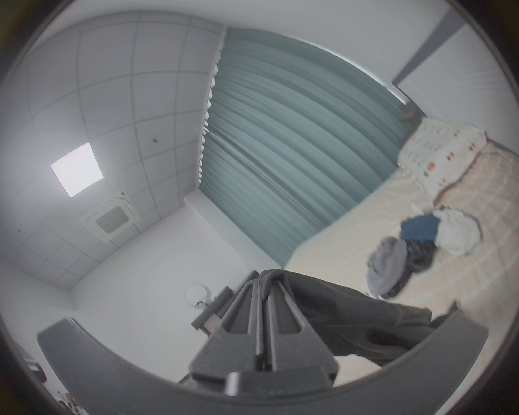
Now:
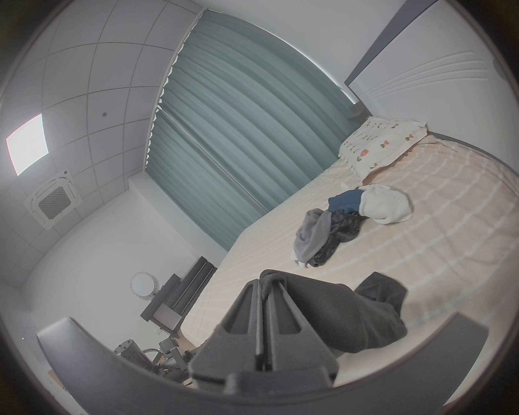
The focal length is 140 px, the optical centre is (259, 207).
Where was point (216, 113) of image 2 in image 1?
[263, 130]
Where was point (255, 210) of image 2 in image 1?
[309, 224]
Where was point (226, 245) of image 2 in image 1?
[280, 260]
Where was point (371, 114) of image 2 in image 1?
[424, 115]
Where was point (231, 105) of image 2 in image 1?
[277, 121]
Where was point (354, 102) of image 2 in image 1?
[405, 102]
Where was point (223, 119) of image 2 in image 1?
[271, 136]
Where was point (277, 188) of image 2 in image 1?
[331, 200]
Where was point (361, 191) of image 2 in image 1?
[436, 220]
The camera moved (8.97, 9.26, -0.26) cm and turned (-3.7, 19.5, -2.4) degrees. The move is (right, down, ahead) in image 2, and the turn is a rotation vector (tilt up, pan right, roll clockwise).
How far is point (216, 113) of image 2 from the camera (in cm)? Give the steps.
In image 1: (263, 130)
Lens distortion: too large to triangulate
Estimated depth ≈ 155.1 cm
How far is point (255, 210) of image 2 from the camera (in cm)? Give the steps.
In image 1: (309, 224)
Lens distortion: small
Without the rotation = (309, 224) rotated by (3.7, -19.5, 2.4) degrees = (259, 215)
Parallax in y = 215 − 210 = 5 px, too small to triangulate
Estimated depth ≈ 220.4 cm
